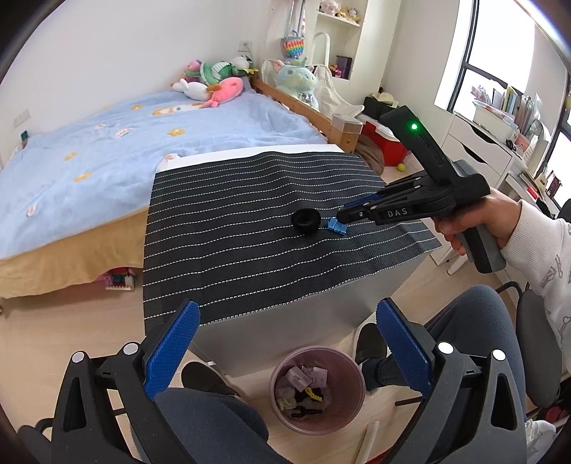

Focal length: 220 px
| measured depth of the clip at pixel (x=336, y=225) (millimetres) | 287 |
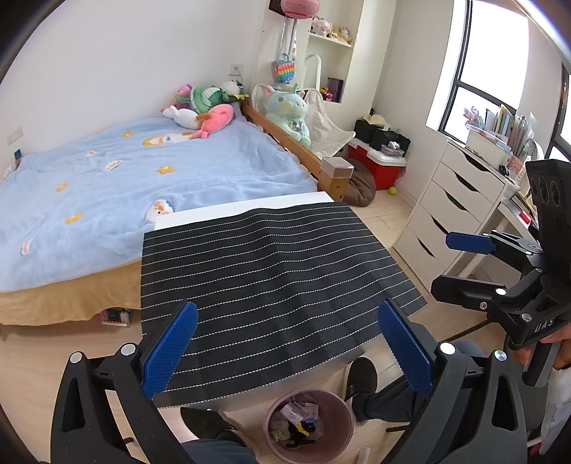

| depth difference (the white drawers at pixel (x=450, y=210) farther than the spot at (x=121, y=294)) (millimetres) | 307 |
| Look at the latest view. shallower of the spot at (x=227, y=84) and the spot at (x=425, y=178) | spot at (x=227, y=84) |
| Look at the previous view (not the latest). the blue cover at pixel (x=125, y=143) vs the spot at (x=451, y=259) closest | blue cover at pixel (x=125, y=143) |
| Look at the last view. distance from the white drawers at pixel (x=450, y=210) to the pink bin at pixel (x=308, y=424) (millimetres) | 997 |
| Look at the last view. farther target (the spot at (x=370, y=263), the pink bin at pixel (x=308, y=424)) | pink bin at pixel (x=308, y=424) |
